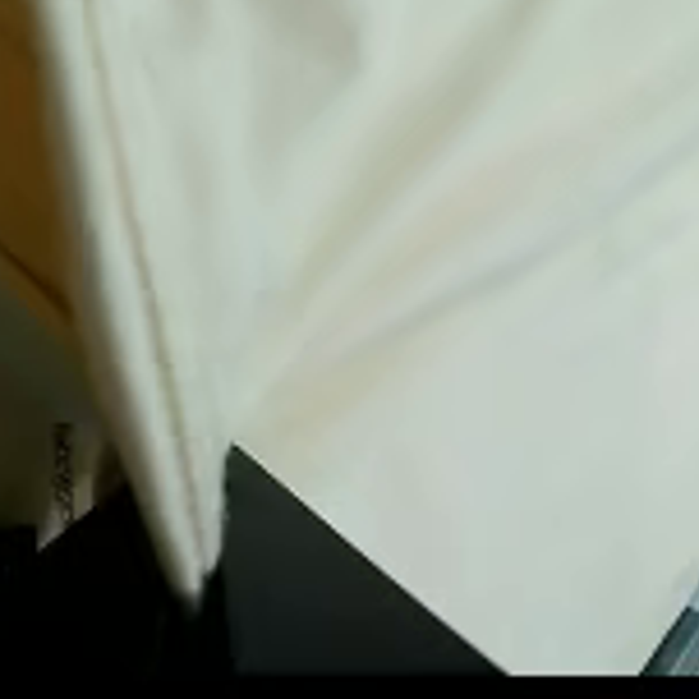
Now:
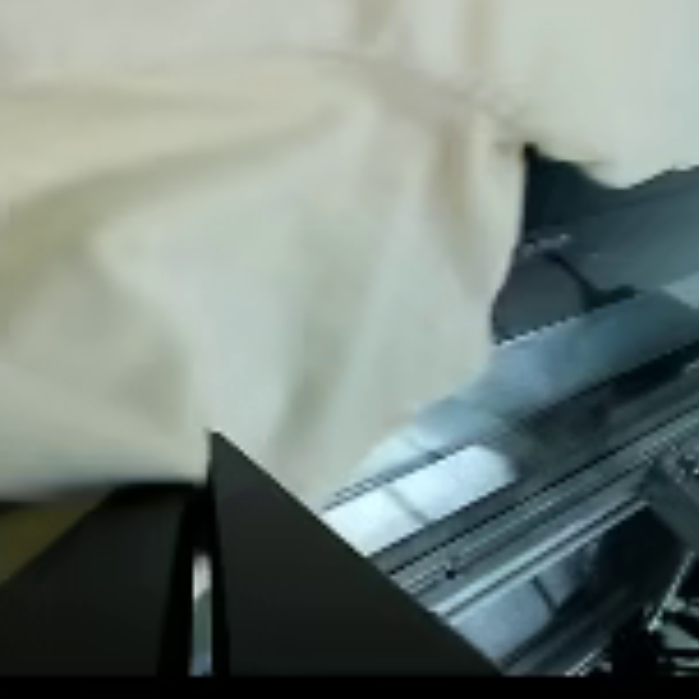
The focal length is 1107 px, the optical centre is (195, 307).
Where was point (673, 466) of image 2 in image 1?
out of view
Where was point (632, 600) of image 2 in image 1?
out of view
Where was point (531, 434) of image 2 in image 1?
out of view
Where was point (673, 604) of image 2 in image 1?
out of view
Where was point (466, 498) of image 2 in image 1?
out of view
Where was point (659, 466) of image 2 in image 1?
out of view
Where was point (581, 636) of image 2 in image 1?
out of view
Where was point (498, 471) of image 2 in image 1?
out of view
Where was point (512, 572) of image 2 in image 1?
out of view
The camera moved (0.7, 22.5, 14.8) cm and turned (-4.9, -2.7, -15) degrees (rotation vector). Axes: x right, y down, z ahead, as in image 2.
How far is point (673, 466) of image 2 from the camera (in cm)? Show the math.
Same point in image 1: out of view, so can't triangulate
Depth by eye: about 49.2 cm
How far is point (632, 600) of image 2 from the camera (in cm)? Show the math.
Same point in image 1: out of view, so can't triangulate
Depth by eye: about 59.4 cm
